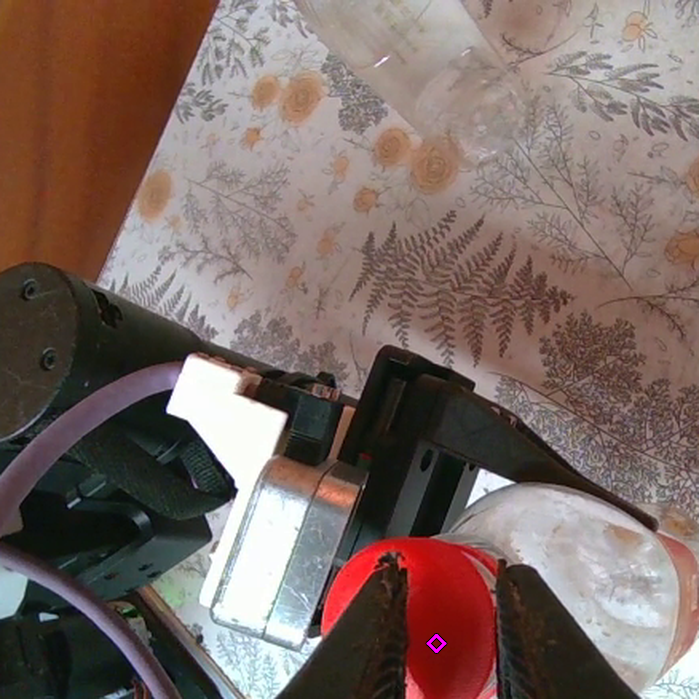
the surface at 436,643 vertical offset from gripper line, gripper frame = down: 0.5 centimetres
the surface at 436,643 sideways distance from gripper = left: 0.3 centimetres
